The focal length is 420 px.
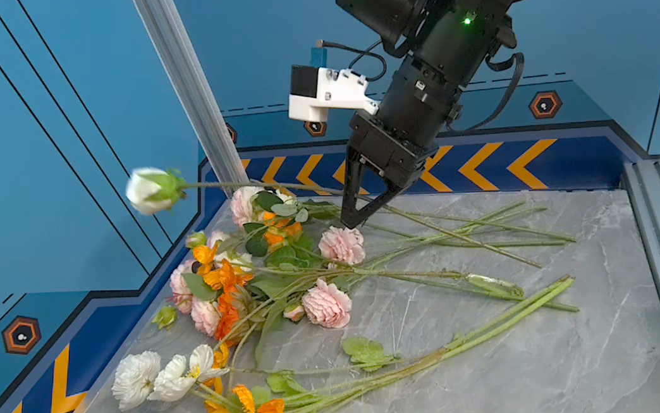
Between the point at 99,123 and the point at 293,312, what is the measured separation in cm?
39.8

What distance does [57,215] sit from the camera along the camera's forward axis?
608mm

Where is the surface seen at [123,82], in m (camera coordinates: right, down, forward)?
(-0.325, -0.180, 0.720)

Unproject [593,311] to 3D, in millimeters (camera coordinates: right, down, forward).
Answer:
(316, 118, 479)

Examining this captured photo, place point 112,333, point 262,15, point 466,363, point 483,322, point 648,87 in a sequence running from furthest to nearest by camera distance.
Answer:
point 262,15
point 112,333
point 648,87
point 483,322
point 466,363

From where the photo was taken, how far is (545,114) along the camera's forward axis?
66.1 centimetres

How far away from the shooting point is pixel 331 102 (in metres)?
0.404

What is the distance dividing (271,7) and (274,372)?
52.1 centimetres

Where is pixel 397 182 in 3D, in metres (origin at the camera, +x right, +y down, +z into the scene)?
(0.058, -0.018, 0.363)

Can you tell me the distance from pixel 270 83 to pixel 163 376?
1.661 feet

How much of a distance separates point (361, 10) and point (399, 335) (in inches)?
14.00

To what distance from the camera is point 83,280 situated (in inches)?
24.99

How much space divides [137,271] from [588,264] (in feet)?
2.244

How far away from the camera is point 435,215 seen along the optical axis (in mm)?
678

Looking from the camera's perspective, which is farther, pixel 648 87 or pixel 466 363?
pixel 648 87

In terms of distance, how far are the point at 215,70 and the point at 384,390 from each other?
0.604m

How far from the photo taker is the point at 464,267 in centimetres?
58.6

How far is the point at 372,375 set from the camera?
49.4 centimetres

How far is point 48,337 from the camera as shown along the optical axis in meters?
0.587

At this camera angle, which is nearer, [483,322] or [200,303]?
[483,322]

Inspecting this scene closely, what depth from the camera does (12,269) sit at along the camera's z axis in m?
0.554

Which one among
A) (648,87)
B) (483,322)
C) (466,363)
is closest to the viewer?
(466,363)

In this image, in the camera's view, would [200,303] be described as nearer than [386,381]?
No
